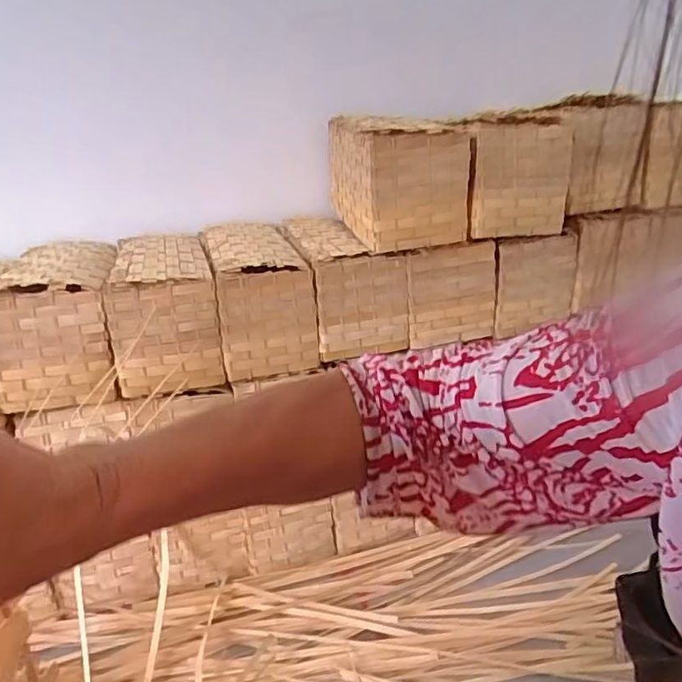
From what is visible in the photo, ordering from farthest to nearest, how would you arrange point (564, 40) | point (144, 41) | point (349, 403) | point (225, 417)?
point (564, 40)
point (144, 41)
point (349, 403)
point (225, 417)

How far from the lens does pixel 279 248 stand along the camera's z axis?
3.931 ft

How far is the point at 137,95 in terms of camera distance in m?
1.06

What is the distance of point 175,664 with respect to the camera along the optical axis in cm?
102.1

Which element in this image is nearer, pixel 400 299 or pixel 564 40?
pixel 400 299

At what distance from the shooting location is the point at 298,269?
1.07 m

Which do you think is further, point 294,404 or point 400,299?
point 400,299

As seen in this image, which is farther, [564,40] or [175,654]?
[564,40]

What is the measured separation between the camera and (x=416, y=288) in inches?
44.22

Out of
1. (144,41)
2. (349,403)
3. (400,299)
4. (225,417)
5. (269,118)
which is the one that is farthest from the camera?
(269,118)

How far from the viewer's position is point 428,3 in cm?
117.5

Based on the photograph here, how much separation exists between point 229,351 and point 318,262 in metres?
0.23

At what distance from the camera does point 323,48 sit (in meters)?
1.14

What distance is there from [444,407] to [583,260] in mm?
976

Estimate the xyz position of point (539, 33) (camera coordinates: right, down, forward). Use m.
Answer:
(0.489, -0.758, 1.416)

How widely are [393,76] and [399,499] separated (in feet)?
4.02

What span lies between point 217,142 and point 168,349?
0.53 m

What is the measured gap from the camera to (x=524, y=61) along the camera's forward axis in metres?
1.49

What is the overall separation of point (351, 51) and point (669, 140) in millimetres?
661

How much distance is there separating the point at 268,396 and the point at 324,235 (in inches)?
37.39

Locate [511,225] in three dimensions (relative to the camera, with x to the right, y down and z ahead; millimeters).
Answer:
(318, -215, 1074)

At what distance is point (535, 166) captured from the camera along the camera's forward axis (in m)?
1.03

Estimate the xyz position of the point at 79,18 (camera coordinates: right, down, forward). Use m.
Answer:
(-0.373, -0.460, 0.826)
